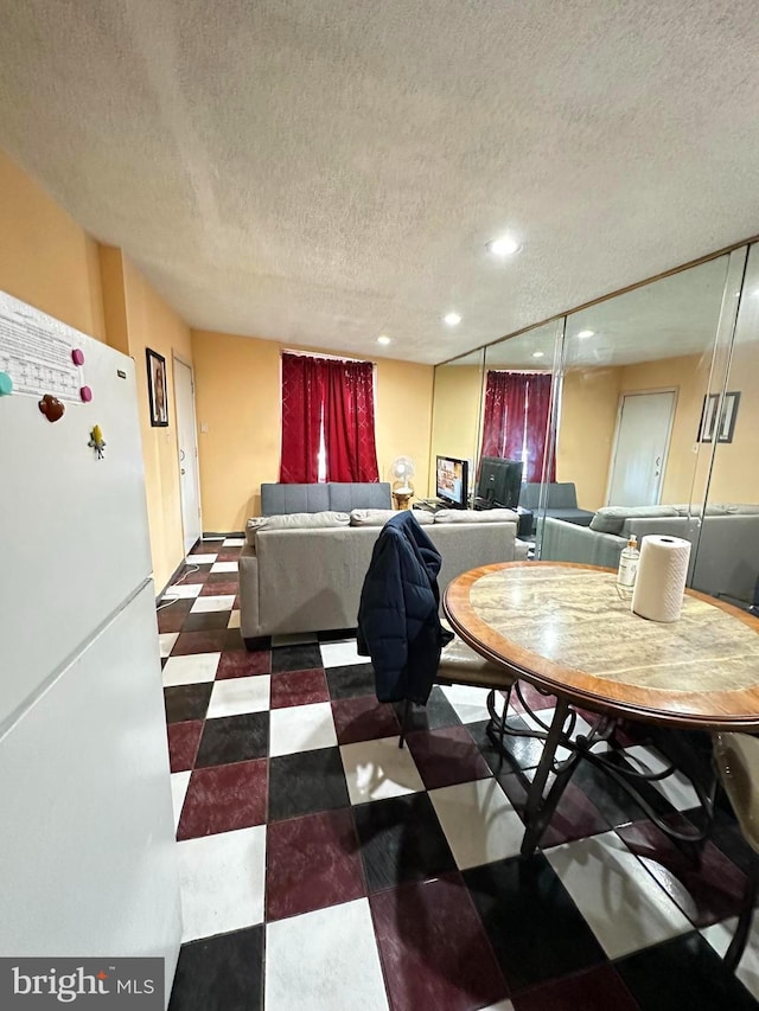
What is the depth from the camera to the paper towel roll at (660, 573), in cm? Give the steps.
Edges: (668, 535), (654, 622)
Real span parallel to the image plane: about 27.0 cm
Span in pixels = sqrt((668 - 654)^2 + (622 - 535)^2) = 88 px
Focal length: about 390 px
Depth = focal length * real span / span in pixels = 390 * 27.0 / 88 = 119.7 cm
